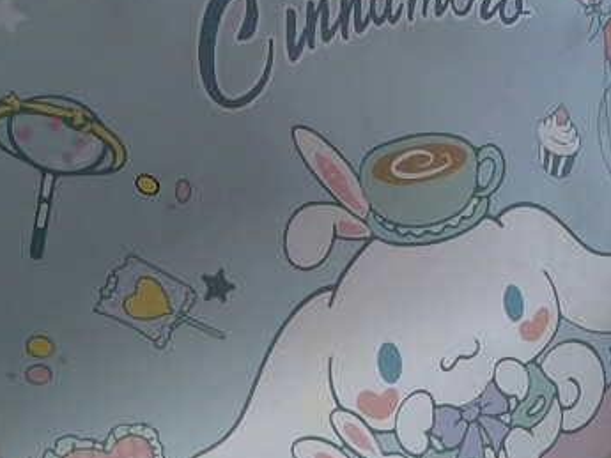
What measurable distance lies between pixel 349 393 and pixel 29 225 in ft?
0.215

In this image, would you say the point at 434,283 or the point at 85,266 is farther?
the point at 434,283

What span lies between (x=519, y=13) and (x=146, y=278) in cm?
10.0

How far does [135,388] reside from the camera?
0.378 ft

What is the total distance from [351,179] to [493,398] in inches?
2.24

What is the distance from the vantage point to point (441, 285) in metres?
0.143

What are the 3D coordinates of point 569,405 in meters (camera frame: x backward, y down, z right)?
(-0.160, 0.040, 0.059)

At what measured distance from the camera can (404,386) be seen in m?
0.139

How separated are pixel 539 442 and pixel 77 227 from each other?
109 millimetres

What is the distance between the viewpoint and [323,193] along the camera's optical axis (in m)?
0.131

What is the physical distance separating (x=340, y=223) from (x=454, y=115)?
35 millimetres

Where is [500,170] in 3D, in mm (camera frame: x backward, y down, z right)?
(-150, -13, 42)

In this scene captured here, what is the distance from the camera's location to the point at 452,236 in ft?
0.473

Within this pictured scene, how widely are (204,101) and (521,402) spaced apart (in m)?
0.094

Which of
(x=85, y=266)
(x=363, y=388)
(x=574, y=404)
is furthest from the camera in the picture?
(x=574, y=404)

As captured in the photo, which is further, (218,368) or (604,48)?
(604,48)

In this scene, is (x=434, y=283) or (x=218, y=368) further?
(x=434, y=283)

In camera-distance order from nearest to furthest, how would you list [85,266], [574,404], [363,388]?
1. [85,266]
2. [363,388]
3. [574,404]

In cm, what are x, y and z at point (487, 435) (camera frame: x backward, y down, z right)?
(-14.9, 4.3, 3.8)

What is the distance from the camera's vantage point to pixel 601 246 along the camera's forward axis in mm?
165

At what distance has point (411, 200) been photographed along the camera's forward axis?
5.49 inches

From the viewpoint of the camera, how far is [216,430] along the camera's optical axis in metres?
0.121

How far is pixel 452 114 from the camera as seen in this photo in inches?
5.67
